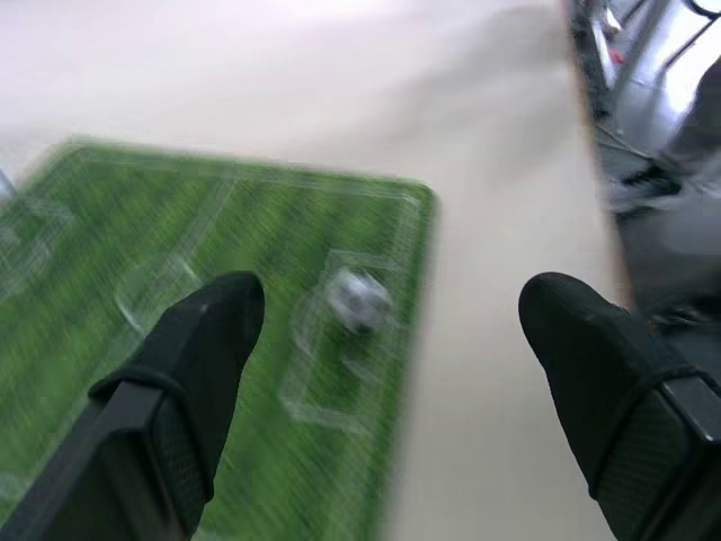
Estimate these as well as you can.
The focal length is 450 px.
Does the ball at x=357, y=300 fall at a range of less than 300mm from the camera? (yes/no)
yes

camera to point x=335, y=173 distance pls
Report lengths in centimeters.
26.2cm

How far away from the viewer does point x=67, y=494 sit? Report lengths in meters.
0.051m

